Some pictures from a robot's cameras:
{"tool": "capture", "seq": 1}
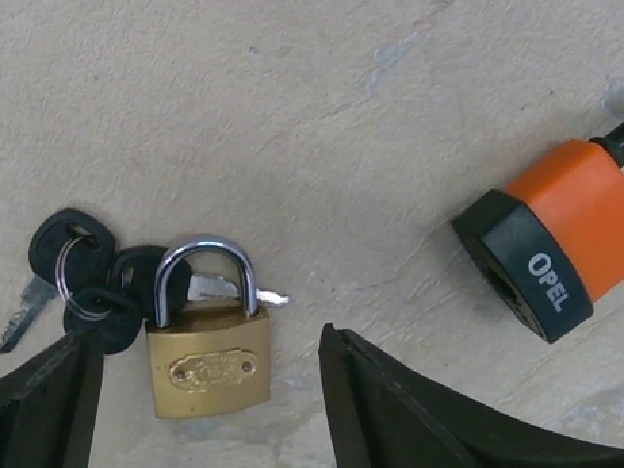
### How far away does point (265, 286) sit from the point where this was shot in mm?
181 millimeters

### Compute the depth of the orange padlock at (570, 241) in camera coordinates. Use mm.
170 millimeters

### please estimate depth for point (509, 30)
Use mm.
168 millimeters

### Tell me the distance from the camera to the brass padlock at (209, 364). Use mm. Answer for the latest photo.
173 millimeters

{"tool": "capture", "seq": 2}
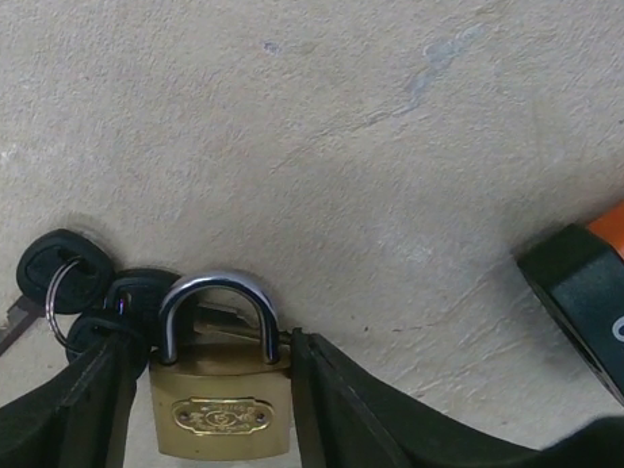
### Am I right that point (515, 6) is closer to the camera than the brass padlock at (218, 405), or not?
yes

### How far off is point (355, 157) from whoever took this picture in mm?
140 millimeters

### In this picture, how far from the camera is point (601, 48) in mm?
133 millimeters

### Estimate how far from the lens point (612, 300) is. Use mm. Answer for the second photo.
131 millimeters

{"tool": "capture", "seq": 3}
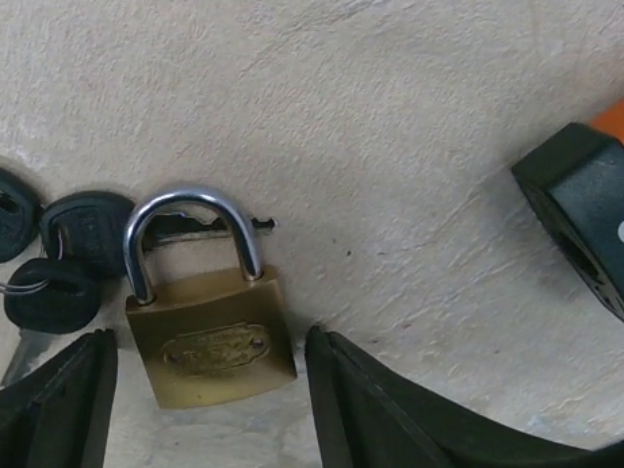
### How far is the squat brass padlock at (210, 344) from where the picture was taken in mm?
142 millimeters

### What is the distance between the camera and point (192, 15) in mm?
117 millimeters

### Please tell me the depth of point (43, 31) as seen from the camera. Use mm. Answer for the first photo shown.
141 millimeters

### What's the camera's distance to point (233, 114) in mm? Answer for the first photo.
160 millimeters

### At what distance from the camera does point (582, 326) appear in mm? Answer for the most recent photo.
161 millimeters

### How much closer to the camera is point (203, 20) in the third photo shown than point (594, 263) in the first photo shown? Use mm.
56 millimeters

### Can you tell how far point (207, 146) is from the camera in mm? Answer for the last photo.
130 millimeters

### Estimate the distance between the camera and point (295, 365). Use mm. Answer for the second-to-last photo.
140 millimeters

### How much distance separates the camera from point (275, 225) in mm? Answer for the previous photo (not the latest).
146 millimeters

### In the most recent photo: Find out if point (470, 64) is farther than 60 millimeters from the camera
yes

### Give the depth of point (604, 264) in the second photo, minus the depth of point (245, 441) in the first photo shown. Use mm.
-71 millimeters

